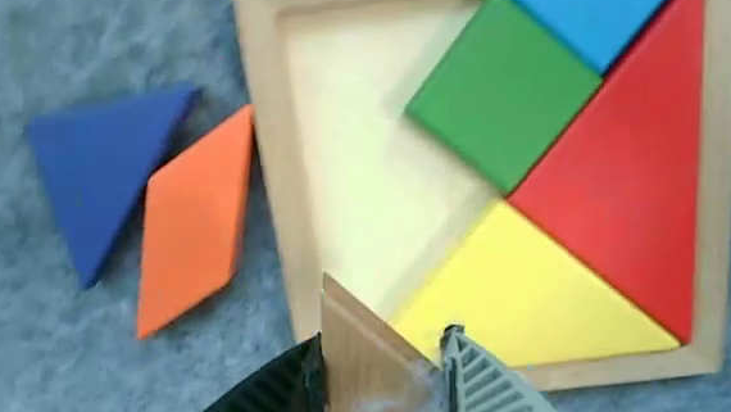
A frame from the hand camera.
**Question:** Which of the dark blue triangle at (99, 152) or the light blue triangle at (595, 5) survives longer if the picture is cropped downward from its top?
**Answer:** The dark blue triangle.

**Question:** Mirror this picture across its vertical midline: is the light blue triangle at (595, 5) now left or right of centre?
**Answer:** Left.

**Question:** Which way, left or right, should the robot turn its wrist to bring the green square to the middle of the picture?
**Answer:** Right.

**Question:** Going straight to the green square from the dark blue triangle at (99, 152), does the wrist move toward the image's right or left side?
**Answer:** Right.

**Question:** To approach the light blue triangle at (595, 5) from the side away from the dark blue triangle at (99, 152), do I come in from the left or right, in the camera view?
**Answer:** Right.

